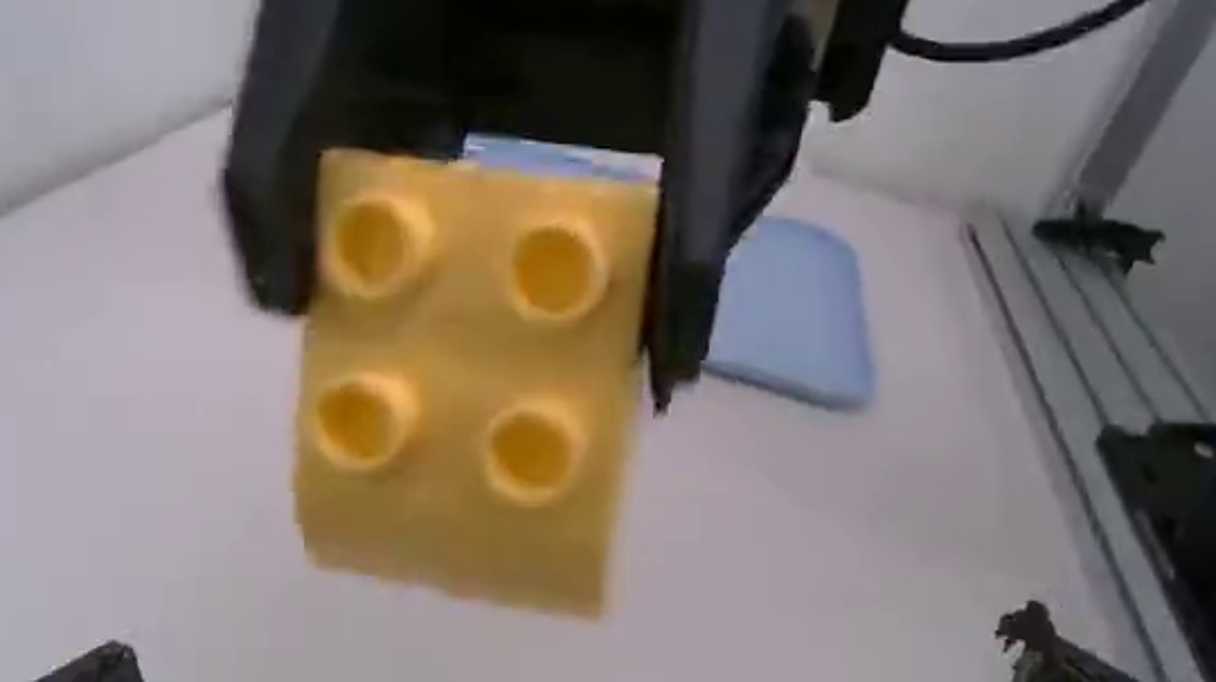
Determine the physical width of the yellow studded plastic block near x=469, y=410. 3.0 cm
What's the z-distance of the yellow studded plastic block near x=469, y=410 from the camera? 7.6 cm
